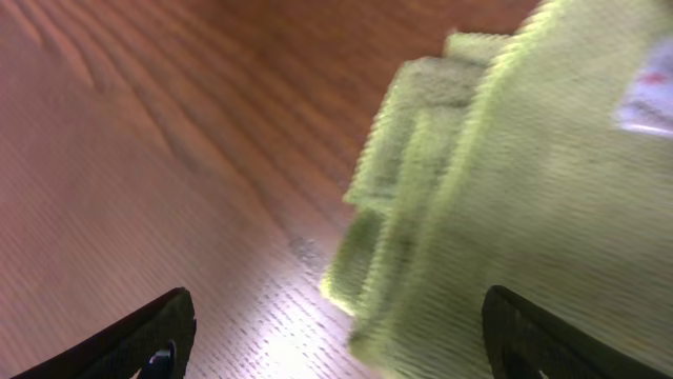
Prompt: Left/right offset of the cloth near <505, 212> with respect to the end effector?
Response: right: 6.3 cm

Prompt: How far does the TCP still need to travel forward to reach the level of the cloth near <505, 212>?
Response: 3.8 cm

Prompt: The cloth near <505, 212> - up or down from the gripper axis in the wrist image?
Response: up

